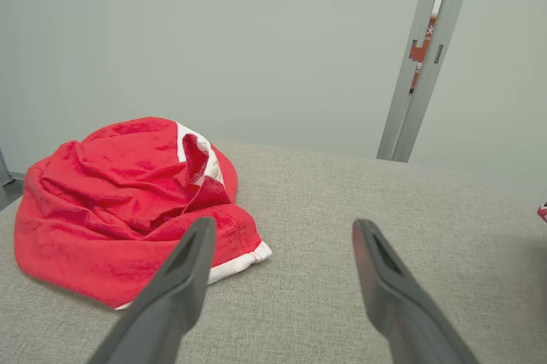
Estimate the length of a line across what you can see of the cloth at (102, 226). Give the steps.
Physical span ≈ 20.5 cm
Opposite edges: (17, 262), (235, 173)
Span in the image = √((235 − 17)² + (262 − 173)²) = 235 px
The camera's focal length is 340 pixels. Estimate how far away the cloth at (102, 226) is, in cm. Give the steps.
Distance from the camera = focal length × physical span ÷ span in the image = 340 × 20.5 ÷ 235 = 29.7 cm
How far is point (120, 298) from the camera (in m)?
0.220
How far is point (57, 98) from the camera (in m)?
0.785
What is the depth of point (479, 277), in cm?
27.5
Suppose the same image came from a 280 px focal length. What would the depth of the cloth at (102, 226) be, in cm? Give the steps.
Distance from the camera = focal length × physical span ÷ span in the image = 280 × 20.5 ÷ 235 = 24.4 cm
